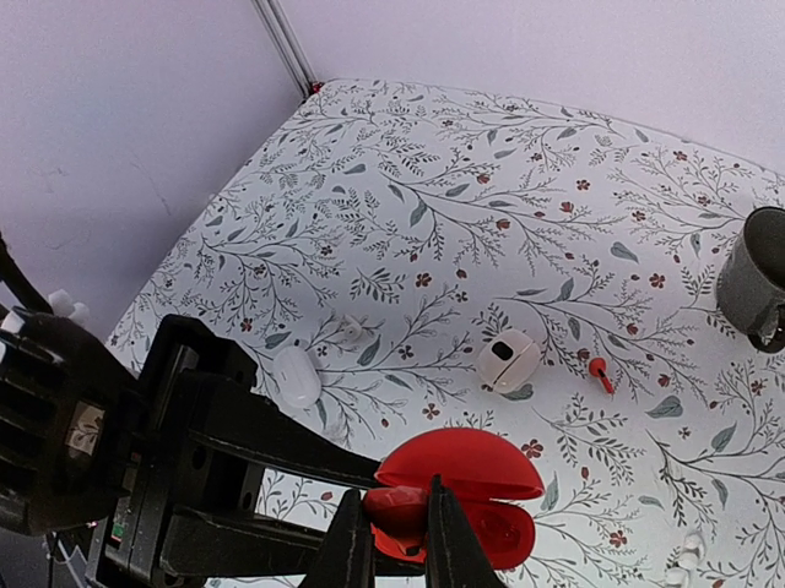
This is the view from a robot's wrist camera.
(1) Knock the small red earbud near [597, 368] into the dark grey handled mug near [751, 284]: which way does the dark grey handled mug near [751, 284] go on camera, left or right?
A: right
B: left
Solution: A: right
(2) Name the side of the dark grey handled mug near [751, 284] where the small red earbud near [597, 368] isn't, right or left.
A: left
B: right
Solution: B: right
